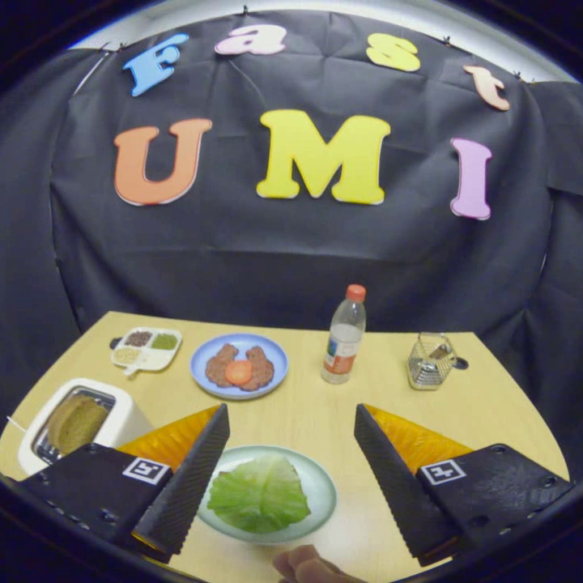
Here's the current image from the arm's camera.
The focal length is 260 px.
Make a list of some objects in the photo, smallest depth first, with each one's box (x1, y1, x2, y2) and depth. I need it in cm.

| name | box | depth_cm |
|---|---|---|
| plastic bottle | [321, 284, 366, 384] | 44.1 |
| tomato slice | [225, 360, 253, 386] | 48.0 |
| white divided dish | [111, 326, 182, 377] | 48.7 |
| brown meat patty | [205, 343, 239, 388] | 49.6 |
| brown meat patty | [240, 346, 274, 391] | 50.3 |
| blue plate | [190, 334, 288, 400] | 56.7 |
| orange letter U | [114, 118, 212, 206] | 57.3 |
| yellow letter M | [257, 109, 390, 205] | 58.9 |

